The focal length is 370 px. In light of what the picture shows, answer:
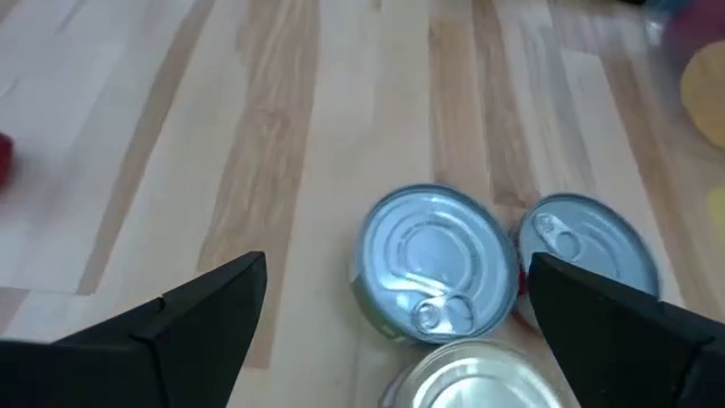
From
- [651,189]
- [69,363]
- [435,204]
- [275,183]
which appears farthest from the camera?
[651,189]

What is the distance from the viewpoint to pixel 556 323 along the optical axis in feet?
0.302

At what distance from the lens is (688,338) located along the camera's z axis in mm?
61

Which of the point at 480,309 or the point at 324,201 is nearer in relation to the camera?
the point at 480,309

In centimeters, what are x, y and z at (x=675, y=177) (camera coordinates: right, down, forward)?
(25.6, -2.3, 30.0)

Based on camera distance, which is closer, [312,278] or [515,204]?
[312,278]

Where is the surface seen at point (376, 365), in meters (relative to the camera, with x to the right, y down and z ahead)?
(0.007, 0.083, 0.192)

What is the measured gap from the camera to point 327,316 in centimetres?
19.9

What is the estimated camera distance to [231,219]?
8.39 inches

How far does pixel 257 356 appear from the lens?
184mm

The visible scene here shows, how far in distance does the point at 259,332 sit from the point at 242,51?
20.2cm

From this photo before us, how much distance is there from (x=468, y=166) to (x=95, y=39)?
0.900 ft

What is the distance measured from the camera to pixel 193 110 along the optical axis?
9.51 inches

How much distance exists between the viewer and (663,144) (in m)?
0.316

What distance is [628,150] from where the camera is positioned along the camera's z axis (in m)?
0.304

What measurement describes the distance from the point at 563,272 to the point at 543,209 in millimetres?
145

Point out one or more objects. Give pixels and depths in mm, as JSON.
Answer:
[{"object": "silver lid", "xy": [476, 380], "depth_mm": 159}]

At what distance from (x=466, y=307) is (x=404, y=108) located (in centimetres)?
15.7
